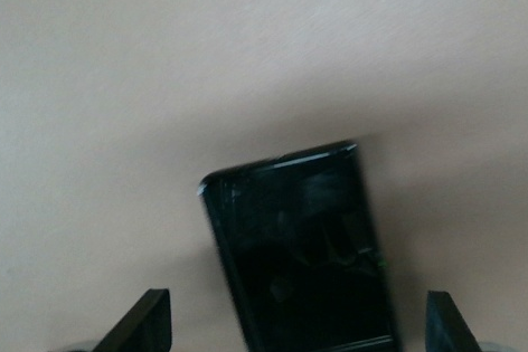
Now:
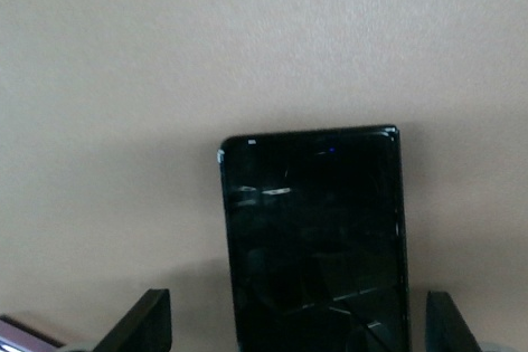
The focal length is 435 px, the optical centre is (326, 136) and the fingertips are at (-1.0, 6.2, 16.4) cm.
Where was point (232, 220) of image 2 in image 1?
[222, 242]
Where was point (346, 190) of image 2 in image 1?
[316, 204]
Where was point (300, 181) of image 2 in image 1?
[274, 206]
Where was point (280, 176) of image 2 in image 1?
[256, 204]
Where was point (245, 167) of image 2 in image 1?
[224, 200]
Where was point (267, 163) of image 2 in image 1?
[244, 194]
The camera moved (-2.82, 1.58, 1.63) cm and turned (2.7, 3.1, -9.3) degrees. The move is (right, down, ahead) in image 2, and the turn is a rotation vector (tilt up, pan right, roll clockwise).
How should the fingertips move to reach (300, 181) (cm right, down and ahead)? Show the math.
In image 1: (274, 206)
Lens distortion: small
Corrected for the turn = (274, 206) rotated by (-2.7, -3.1, 9.3) degrees = (237, 216)
Shift in x = 237 − 300 = -63 px
Pixels from centre = 237 − 326 = -89 px
Depth = (focal length × move right − pixels from centre × move ahead) / shift = (435 × (-2.82) − (-89) × 1.63) / (-63) = (-1226.7 − (-145.07)) / (-63) = -1081.63 / (-63) = 17.2 cm
Right of the camera = (x − centre x) × depth / focal length = (300 − 326) × 17.2 / 435 = -1.0 cm
Down from the camera = (y − centre y) × depth / focal length = (181 − 136) × 17.2 / 435 = 1.8 cm
Offset = (right, down, depth) − fingertips = (-1.0, 1.8, 17.2) − (-1.0, 6.2, 16.4) = (0.0, -4.4, 0.8) cm
Is that point where the fingertips would close? no
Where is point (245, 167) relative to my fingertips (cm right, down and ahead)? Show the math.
In image 1: (224, 200)
Lens distortion: small
Corrected for the turn = (224, 200) rotated by (-2.7, -3.1, 9.3) degrees = (187, 202)
Shift in x = 187 − 245 = -58 px
Pixels from centre = 187 − 326 = -139 px
Depth = (focal length × move right − pixels from centre × move ahead) / shift = (435 × (-2.82) − (-139) × 1.63) / (-58) = (-1226.7 − (-226.57)) / (-58) = -1000.13 / (-58) = 17.2 cm
Right of the camera = (x − centre x) × depth / focal length = (245 − 326) × 17.2 / 435 = -3.2 cm
Down from the camera = (y − centre y) × depth / focal length = (167 − 136) × 17.2 / 435 = 1.2 cm
Offset = (right, down, depth) − fingertips = (-3.2, 1.2, 17.2) − (-1.0, 6.2, 16.4) = (-2.2, -5.0, 0.8) cm
Is that point where the fingertips would close? no
